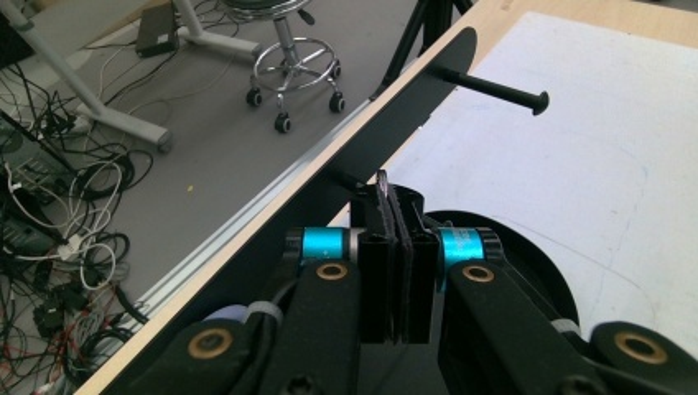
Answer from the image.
depth reading for the spot at x=176, y=280: 41.2 inches
nearer of the spot at x=112, y=231 and the spot at x=432, y=69: the spot at x=432, y=69
the spot at x=76, y=91 / the spot at x=185, y=60 distance: 20.2 inches
